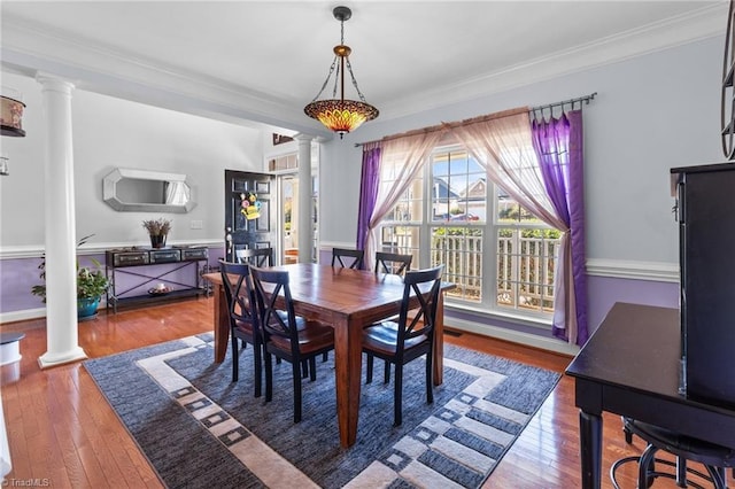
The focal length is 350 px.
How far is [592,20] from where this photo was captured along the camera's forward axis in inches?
98.9

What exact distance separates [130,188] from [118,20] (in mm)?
3002

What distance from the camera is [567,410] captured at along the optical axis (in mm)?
2248

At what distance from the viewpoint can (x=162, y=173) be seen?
202 inches

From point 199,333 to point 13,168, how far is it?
2891mm

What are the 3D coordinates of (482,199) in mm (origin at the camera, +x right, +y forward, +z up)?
(1208, 3695, 475)

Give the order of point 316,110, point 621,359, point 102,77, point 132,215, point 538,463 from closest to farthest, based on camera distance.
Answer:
point 621,359
point 538,463
point 316,110
point 102,77
point 132,215

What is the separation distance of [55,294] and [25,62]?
181cm

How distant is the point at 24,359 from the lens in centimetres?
301

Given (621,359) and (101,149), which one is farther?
(101,149)

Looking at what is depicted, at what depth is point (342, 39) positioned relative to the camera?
267 centimetres

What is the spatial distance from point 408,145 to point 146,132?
3.81 metres

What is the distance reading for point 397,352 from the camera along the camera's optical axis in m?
2.07

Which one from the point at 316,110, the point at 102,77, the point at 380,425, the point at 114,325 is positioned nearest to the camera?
the point at 380,425

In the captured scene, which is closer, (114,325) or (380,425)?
(380,425)

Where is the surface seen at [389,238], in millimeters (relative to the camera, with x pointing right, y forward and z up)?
(286, 4516, 81)

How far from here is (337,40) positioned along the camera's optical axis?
275cm

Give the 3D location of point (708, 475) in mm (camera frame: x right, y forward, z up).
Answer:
(1594, 1653, -1083)

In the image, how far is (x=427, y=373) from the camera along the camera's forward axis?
2328 millimetres

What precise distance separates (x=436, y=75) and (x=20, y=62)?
337cm

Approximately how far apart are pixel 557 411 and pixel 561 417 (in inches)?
2.8

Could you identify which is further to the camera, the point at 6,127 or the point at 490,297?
the point at 490,297

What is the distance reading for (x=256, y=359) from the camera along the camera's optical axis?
2.40 meters
